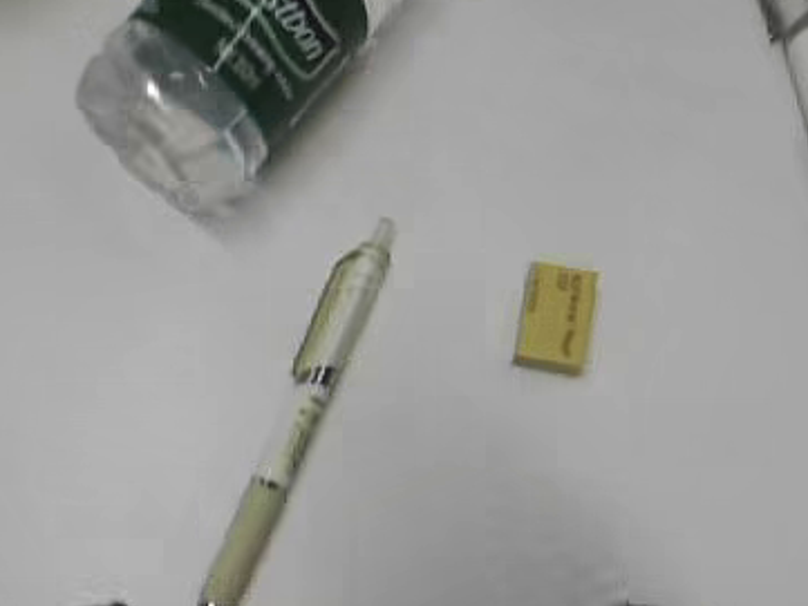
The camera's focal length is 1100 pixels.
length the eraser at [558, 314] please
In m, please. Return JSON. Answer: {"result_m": 0.032}
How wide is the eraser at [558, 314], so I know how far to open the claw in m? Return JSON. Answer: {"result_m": 0.022}
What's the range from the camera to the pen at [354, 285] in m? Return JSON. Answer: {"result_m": 0.346}
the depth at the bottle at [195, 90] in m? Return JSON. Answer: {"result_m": 0.318}
